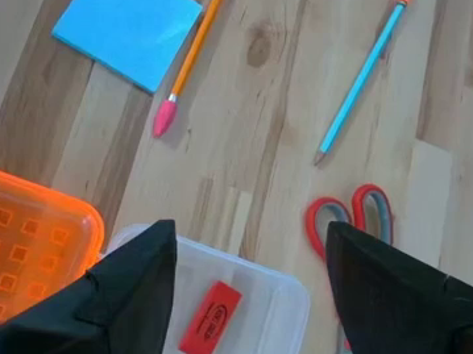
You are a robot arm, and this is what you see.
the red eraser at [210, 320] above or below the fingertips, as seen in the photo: Below
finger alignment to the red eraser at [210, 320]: Left: 1.7 cm, down: 13.3 cm
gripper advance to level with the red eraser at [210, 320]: 13.2 cm
